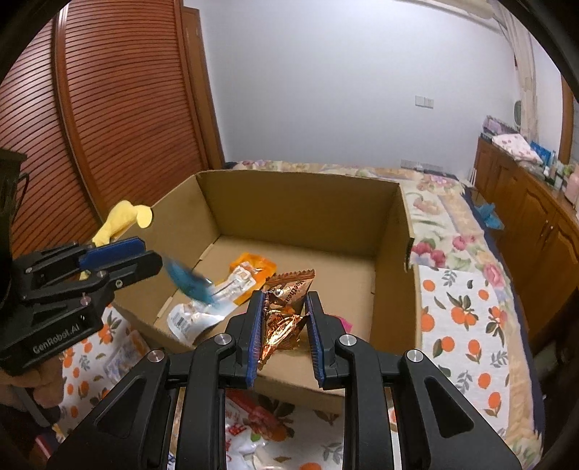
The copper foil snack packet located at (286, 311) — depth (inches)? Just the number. 4.3
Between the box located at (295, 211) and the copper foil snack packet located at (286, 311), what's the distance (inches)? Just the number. 8.7
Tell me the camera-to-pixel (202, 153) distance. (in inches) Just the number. 46.2
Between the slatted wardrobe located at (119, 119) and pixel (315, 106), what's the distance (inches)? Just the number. 61.4
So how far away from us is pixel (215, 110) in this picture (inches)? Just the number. 75.4
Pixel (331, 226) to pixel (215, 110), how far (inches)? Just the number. 86.5
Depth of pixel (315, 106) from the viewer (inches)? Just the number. 65.6
